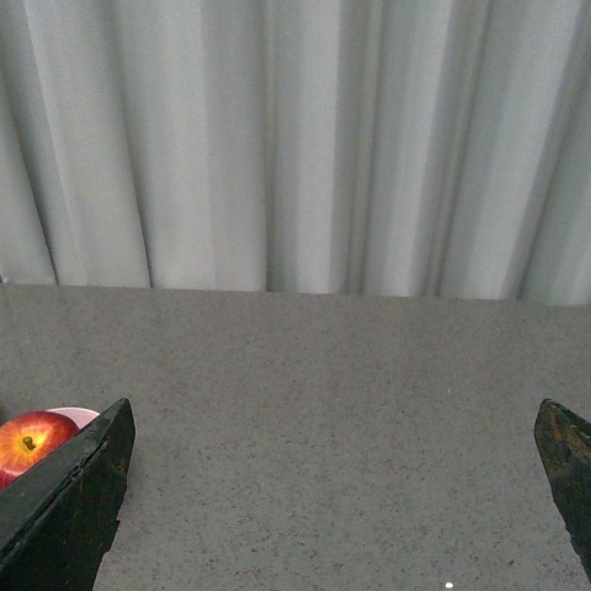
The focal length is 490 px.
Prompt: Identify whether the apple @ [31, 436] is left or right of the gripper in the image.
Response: left

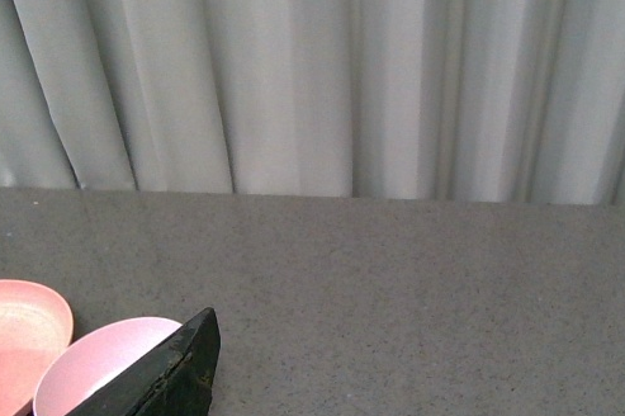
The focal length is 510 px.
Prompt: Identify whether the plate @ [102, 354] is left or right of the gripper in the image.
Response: left

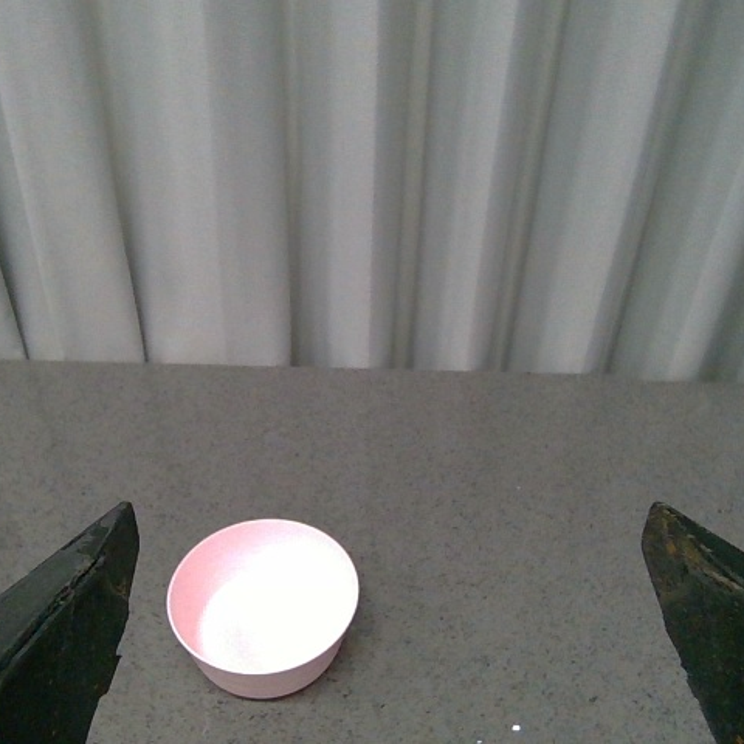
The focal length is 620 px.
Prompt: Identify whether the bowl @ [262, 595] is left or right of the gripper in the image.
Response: left

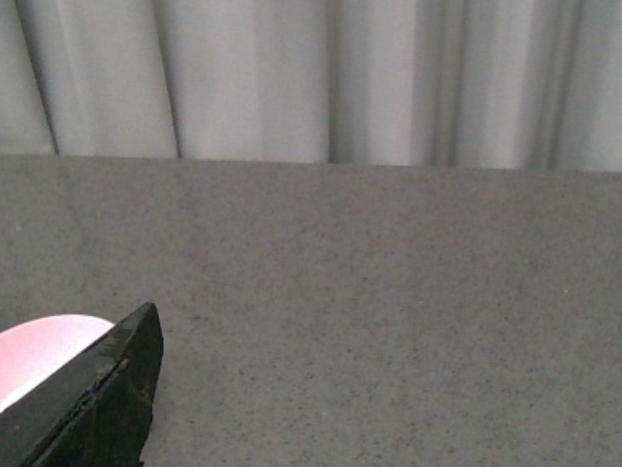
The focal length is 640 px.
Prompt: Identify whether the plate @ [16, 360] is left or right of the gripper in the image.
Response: left

